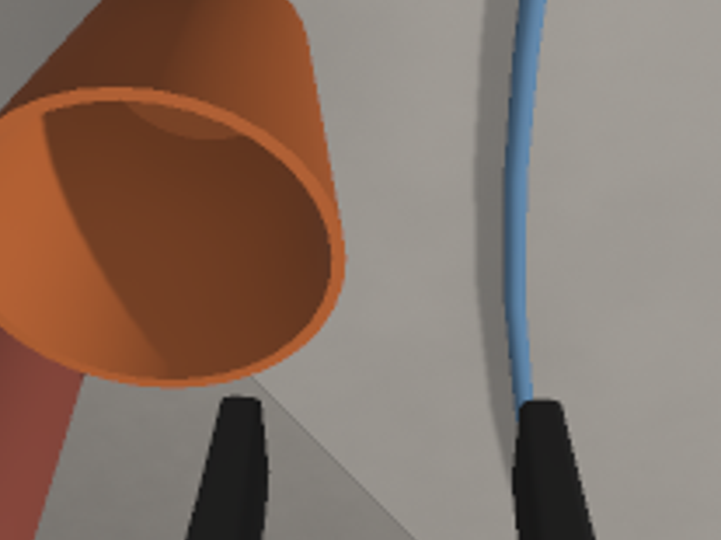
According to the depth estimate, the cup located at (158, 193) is 27.9 cm from the camera.
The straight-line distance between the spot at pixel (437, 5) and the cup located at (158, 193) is 9.0 cm.
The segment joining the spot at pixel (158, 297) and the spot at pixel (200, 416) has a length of 161.1 cm.
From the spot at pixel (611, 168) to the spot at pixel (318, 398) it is 13.7 cm.
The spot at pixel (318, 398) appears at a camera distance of 37.6 cm.
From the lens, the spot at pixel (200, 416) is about 183.6 cm away.
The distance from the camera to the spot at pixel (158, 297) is 25.9 cm.
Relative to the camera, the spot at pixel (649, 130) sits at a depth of 29.3 cm.
